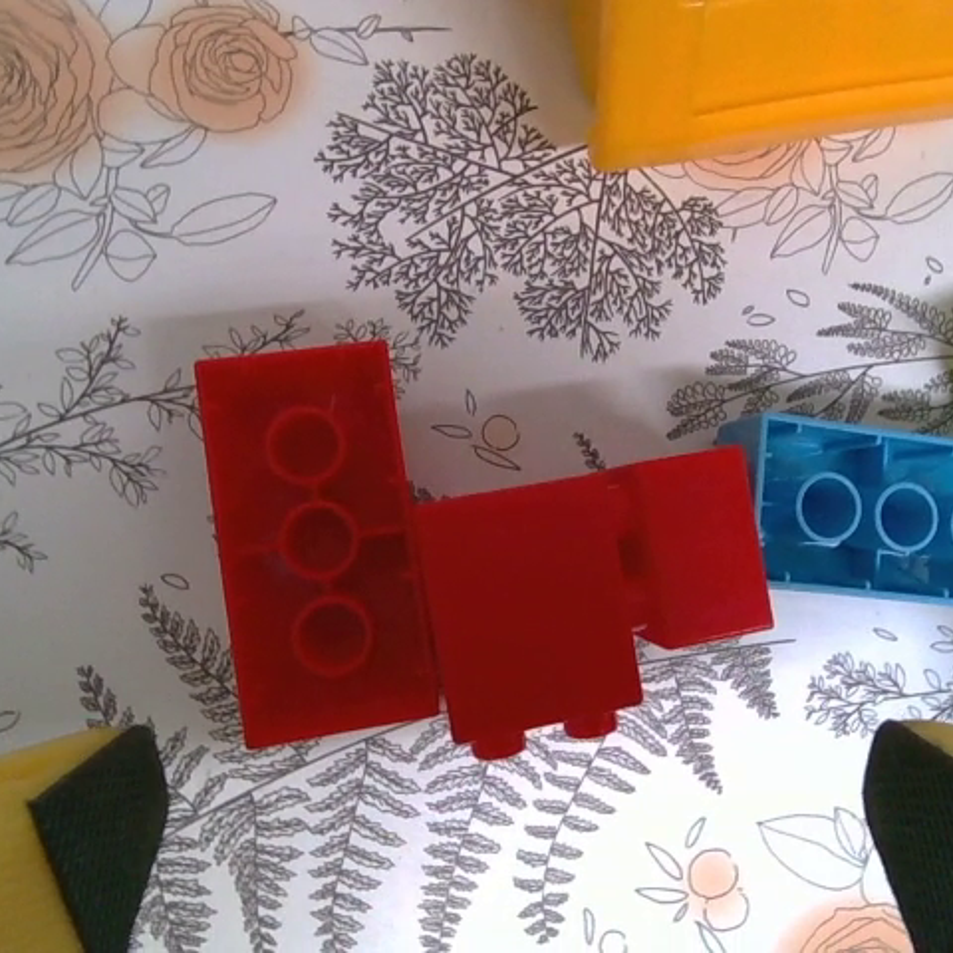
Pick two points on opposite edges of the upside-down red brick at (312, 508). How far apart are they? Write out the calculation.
Real size ≈ 6.3 cm
Edge pixels: (290, 351), (344, 732)
Size in the image = √((344 − 290)² + (732 − 351)²) = 385 px
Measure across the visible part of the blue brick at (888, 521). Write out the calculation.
Real size ≈ 3.1 cm
Edge pixels: (879, 596), (899, 434)
Size in the image = √((899 − 879)² + (596 − 434)²) = 163 px
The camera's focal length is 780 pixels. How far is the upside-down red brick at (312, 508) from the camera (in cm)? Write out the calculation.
Depth = focal length × real size / size in the image = 780 × 6.3 / 385 = 12.8 cm
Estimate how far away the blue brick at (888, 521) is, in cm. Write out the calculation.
Depth = focal length × real size / size in the image = 780 × 3.1 / 163 = 14.8 cm
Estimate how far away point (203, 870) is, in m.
0.143
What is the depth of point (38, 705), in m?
0.140
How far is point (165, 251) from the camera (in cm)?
14.8
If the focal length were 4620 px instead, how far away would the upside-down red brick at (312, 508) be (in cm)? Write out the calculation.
Depth = focal length × real size / size in the image = 4620 × 6.3 / 385 = 75.6 cm
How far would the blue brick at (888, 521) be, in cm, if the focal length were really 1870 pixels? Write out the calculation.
Depth = focal length × real size / size in the image = 1870 × 3.1 / 163 = 35.6 cm
